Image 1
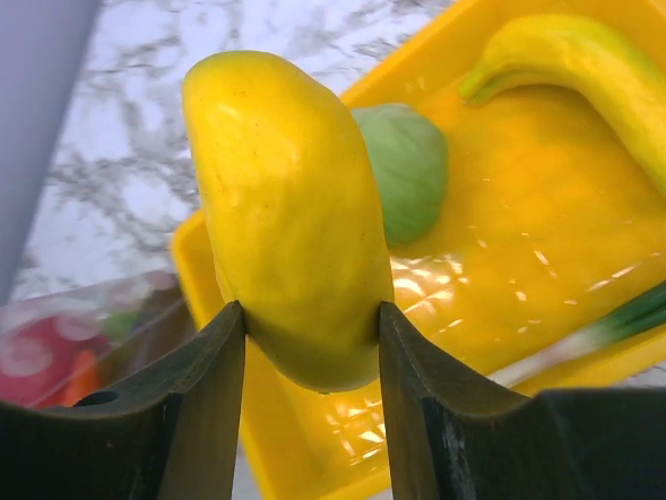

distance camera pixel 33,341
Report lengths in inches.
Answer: Approximately 12 inches.
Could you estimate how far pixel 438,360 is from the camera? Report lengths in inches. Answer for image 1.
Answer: Roughly 4 inches from the viewpoint.
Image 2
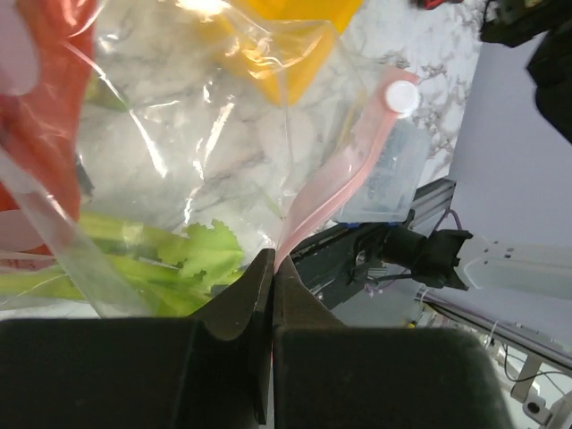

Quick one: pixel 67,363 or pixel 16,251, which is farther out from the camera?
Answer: My answer is pixel 16,251.
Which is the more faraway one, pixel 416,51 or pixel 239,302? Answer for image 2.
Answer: I'd go with pixel 416,51.
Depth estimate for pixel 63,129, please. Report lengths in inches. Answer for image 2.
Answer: That's 8 inches.
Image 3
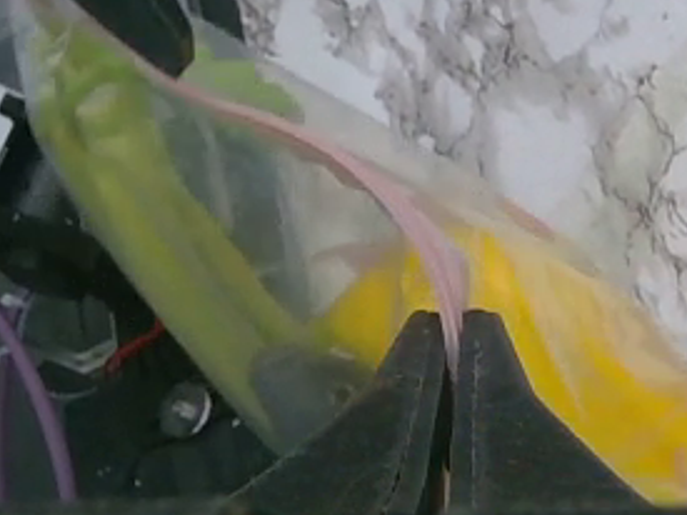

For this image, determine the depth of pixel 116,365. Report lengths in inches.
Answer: 23 inches or so.
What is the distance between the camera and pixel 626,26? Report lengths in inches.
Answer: Roughly 20 inches from the viewpoint.
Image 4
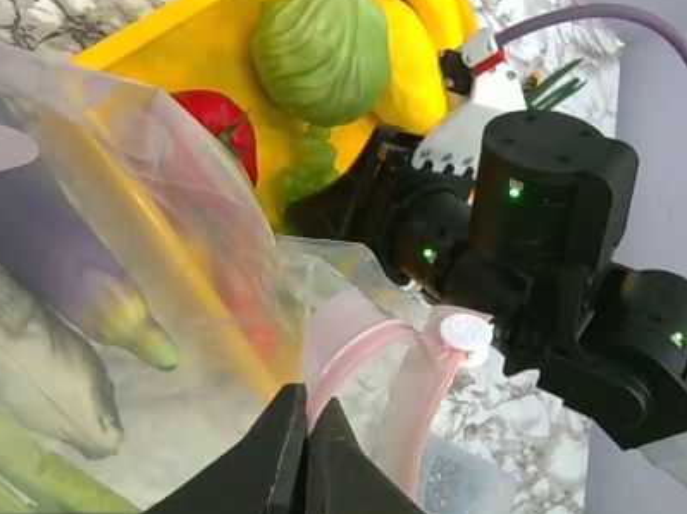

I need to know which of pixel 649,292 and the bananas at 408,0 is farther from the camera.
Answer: That's the bananas at 408,0.
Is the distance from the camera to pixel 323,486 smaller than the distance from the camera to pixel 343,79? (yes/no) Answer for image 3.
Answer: yes
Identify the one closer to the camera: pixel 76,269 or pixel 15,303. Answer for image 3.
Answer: Pixel 76,269 is nearer.
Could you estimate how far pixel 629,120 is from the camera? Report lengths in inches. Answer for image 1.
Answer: 9 inches or so.
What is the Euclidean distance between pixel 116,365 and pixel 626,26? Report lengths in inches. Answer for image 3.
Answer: Roughly 13 inches.
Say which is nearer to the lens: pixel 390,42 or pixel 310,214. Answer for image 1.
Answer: Should be pixel 310,214.
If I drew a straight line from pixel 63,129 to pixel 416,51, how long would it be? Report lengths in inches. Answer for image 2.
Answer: Straight line: 18 inches.
